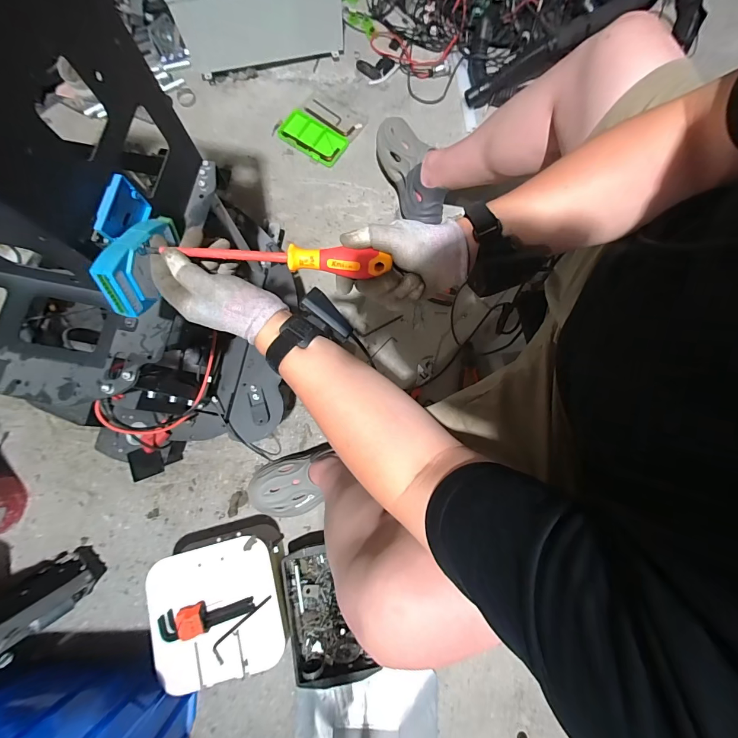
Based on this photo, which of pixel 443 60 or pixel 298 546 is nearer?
pixel 298 546

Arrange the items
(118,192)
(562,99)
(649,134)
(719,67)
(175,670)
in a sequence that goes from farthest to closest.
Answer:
(719,67)
(175,670)
(562,99)
(118,192)
(649,134)

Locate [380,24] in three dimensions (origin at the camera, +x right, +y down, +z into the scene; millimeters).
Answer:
(36, -1034, 1072)

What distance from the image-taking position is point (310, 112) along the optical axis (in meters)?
1.010

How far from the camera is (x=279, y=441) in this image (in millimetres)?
845

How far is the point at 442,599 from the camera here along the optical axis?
291 millimetres

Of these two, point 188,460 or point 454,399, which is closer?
point 454,399

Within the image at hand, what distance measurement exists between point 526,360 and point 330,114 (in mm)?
954

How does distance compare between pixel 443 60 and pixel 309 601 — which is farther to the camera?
pixel 443 60

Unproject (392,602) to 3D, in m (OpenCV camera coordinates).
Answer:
(0.020, 0.204, 0.303)

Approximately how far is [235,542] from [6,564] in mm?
534

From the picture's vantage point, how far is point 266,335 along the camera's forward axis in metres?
0.374

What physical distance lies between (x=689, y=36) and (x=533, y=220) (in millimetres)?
1341

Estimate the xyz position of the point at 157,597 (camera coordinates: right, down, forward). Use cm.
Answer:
(-40.9, 44.4, 67.6)

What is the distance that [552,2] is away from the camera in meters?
1.014

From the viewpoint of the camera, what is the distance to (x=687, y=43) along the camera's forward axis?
106.3cm

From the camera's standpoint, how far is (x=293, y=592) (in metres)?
0.728

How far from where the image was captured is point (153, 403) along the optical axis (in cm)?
55.3

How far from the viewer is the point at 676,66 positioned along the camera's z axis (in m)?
0.459

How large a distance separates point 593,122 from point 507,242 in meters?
0.333

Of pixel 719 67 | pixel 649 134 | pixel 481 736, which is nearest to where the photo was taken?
pixel 649 134

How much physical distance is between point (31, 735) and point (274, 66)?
5.121 feet

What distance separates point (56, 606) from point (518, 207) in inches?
40.75
